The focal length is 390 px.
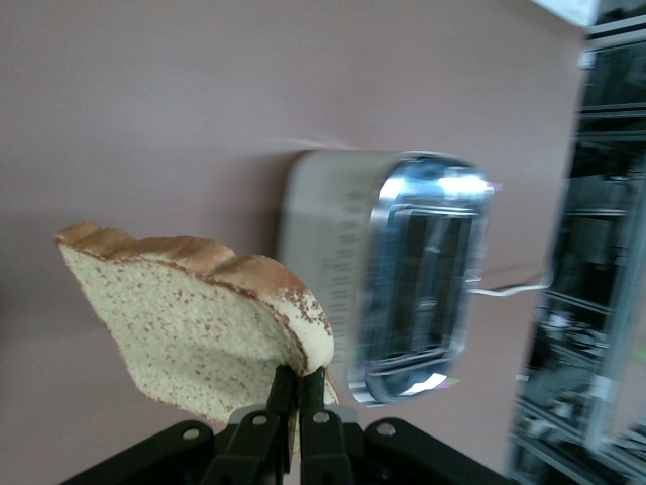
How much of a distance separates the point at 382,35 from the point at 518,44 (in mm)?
304

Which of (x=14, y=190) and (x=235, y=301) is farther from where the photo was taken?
(x=14, y=190)

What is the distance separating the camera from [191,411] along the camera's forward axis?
0.193m

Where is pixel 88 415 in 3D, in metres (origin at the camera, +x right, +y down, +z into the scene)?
(-0.246, 0.178, 0.401)

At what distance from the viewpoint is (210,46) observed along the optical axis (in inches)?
15.42

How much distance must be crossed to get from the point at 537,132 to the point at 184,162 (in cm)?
65.8

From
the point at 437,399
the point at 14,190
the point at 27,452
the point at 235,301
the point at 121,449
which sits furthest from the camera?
the point at 437,399

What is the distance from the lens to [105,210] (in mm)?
371

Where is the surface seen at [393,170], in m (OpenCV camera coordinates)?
(0.057, -0.062, 0.329)

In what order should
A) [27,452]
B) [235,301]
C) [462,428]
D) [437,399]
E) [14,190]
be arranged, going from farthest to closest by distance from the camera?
[462,428]
[437,399]
[27,452]
[14,190]
[235,301]

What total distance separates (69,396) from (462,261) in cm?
42.4

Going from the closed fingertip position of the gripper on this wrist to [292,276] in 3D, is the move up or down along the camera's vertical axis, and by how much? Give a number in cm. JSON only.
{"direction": "up", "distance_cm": 4.8}

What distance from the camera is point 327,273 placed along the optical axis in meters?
0.392

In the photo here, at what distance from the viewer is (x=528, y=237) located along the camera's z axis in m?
0.801

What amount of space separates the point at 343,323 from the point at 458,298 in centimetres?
13.9

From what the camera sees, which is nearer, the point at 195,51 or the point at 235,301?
the point at 235,301

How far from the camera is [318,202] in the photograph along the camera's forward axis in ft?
1.337

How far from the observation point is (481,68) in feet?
2.024

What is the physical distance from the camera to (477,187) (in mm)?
382

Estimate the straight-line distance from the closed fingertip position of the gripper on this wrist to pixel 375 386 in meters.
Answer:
0.227

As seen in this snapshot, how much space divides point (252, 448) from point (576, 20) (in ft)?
3.045

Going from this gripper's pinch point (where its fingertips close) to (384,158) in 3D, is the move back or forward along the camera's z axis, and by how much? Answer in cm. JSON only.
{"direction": "forward", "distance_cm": 18.1}

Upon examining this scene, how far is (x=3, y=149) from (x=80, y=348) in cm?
19.4

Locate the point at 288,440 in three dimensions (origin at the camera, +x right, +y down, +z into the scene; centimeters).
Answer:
(-1.2, 6.5, 12.9)

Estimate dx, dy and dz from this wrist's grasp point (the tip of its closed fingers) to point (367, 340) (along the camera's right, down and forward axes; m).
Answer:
(0.049, 0.026, 0.185)

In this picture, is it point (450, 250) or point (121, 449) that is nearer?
point (450, 250)

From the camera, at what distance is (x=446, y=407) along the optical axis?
0.767 metres
